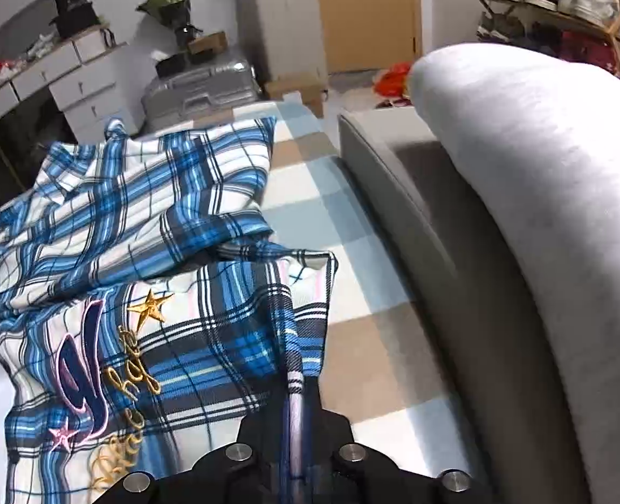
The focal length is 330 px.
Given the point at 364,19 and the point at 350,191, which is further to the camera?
the point at 364,19

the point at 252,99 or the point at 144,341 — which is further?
the point at 252,99

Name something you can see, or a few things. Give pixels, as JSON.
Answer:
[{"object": "white padded roll", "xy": [582, 249]}, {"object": "pale checked cover", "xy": [339, 270]}]

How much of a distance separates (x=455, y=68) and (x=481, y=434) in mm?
185

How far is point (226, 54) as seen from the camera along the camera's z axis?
1.204 meters

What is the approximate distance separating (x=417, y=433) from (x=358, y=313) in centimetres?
7.7

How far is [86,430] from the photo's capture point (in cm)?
13.3

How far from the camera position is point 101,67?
41.03 inches

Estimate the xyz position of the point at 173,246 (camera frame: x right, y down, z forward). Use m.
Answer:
(-0.086, -0.005, 0.198)

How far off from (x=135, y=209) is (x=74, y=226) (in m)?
0.083

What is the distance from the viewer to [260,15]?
1086 millimetres

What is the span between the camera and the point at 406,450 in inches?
5.11

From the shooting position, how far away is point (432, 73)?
162 millimetres

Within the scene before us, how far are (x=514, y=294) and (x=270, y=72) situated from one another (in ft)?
4.611

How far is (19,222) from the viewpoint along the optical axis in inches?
12.41

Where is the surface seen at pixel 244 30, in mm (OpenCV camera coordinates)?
(-299, -1107, 1347)

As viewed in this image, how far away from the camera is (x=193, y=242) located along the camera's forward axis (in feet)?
0.650

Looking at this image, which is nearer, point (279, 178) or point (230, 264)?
point (230, 264)
